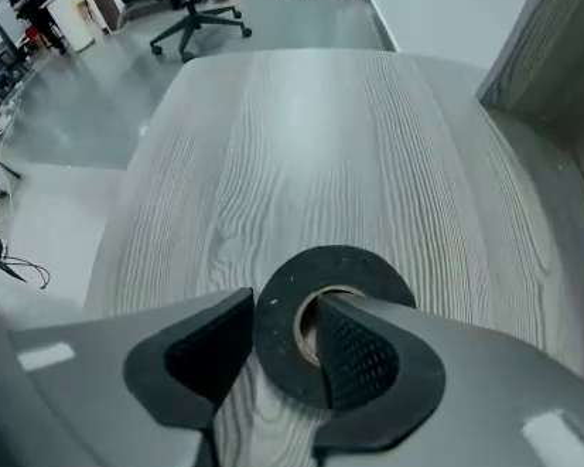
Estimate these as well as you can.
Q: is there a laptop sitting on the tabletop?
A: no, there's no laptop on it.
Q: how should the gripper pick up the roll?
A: pinch one side of the ring, with one finger in the hole
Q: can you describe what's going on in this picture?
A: a gripper with dark padded fingers is reaching over a table with a pale wood-grain top, where a roll of tape is sitting. behind the table there's a shiny floor with the wheeled base of an office chair, and some cables lie off to the left.
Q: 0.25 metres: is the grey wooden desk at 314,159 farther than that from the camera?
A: No
